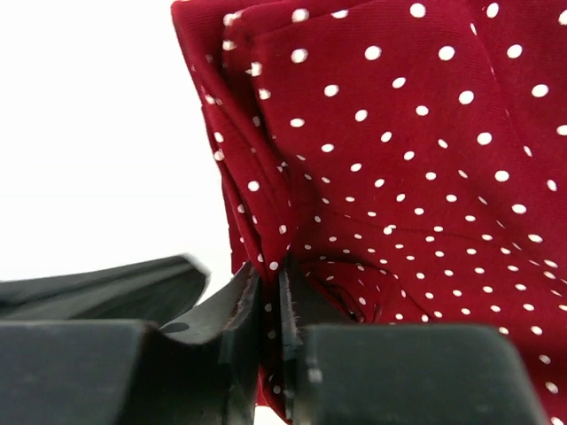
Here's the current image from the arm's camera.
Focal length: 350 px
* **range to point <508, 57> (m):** 0.104
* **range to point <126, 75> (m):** 0.180
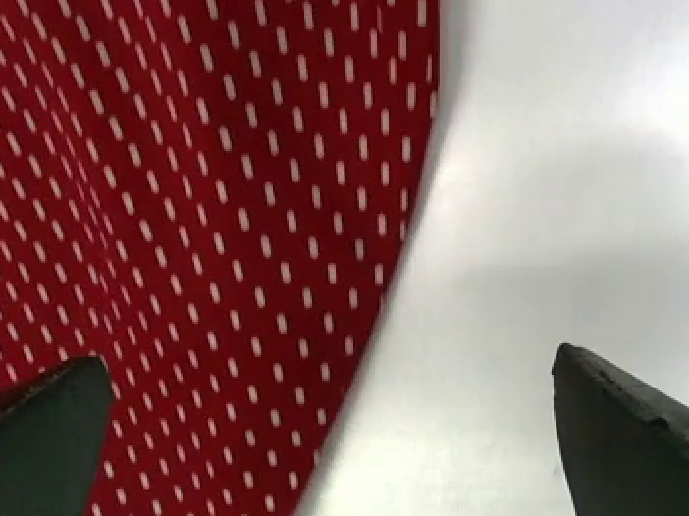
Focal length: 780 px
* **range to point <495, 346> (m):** 0.275
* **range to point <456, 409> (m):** 0.283
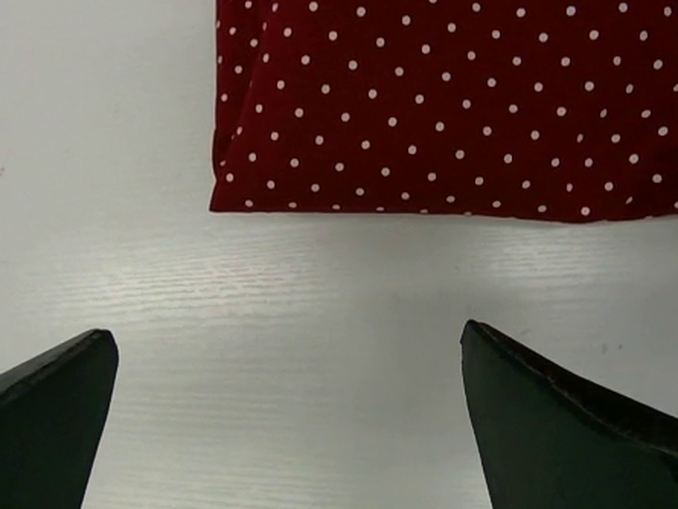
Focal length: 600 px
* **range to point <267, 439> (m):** 0.295
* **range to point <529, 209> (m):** 0.226
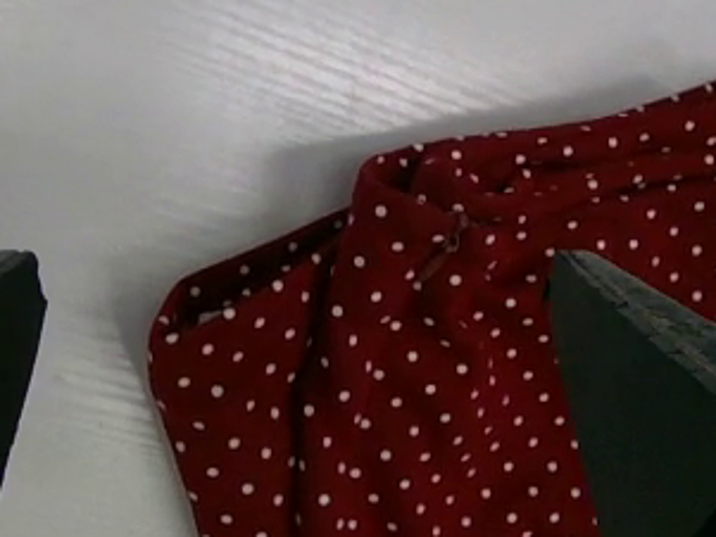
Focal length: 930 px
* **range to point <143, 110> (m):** 0.266
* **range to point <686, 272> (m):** 0.340
